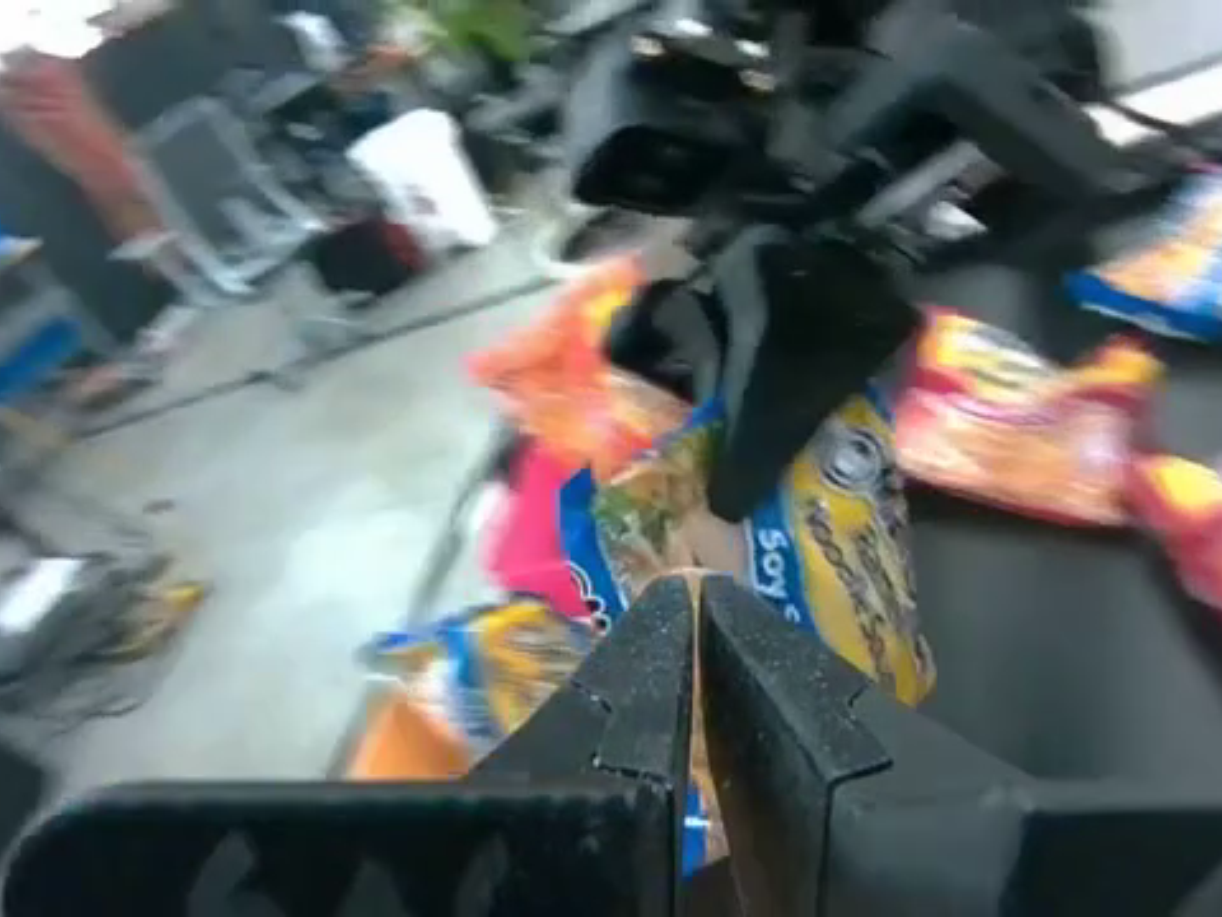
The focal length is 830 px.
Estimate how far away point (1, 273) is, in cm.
389.9
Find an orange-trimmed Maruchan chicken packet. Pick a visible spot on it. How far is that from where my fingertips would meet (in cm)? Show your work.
Where the fingertips would meet: pixel (694, 610), depth ≈ 11.0 cm
Orange-trimmed Maruchan chicken packet: pixel (1014, 424), depth ≈ 40.7 cm
Forward = object depth − fingertip depth = 40.7 − 11.0 = 29.7 cm
Right of the fingertips ≈ 18.6 cm
Down from the fingertips ≈ -4.0 cm
Total distance = √(forward² + right² + down²) = √(29.7² + 18.6² + (-4.0)²) = 35.3 cm
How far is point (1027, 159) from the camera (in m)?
0.18
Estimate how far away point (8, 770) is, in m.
2.04
